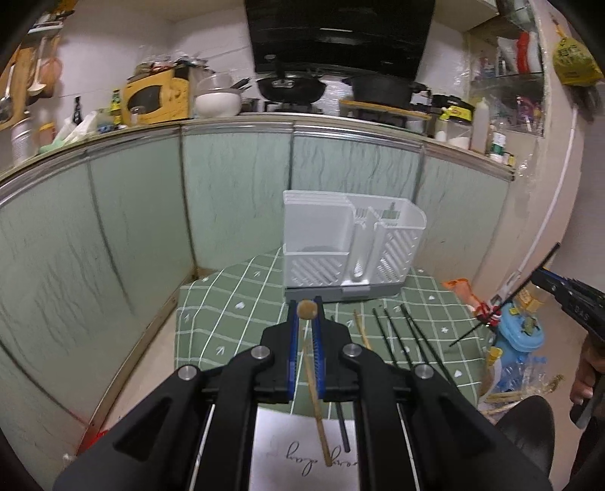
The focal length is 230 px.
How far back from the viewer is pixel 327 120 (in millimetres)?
684

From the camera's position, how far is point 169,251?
0.841 metres

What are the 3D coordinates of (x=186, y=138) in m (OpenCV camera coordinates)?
(-0.455, -0.444, 0.751)

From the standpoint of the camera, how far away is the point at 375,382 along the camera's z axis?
0.189 feet

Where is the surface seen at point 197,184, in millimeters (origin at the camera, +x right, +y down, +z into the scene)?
(-429, -273, 848)

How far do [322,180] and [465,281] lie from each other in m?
0.721

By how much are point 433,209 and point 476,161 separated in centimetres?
26.3

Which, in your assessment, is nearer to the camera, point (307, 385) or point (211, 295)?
point (307, 385)

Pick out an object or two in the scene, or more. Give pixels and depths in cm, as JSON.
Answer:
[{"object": "white paper sheet", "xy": [303, 450], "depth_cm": 19.9}, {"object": "white utensil holder", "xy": [350, 246], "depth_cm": 36.8}, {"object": "wooden chopstick", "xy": [306, 311], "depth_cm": 12.3}, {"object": "green checked tablecloth", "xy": [235, 314], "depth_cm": 38.0}]

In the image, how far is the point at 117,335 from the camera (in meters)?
0.542

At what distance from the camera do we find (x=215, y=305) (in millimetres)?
388

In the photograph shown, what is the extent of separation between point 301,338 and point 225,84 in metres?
0.878

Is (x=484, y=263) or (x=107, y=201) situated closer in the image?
(x=107, y=201)

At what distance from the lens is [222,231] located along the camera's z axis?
95.0cm

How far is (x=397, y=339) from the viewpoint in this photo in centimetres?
35.5

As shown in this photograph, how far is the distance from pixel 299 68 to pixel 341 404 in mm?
1394

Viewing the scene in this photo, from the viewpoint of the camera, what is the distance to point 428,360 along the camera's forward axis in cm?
31.5
